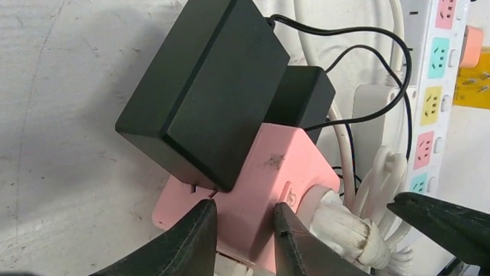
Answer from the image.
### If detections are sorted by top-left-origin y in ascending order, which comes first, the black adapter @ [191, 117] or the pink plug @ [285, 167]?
the black adapter

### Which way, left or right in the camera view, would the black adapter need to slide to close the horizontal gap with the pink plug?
right

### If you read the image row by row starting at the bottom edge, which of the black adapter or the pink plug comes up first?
the pink plug

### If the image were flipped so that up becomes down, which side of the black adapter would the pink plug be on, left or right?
right

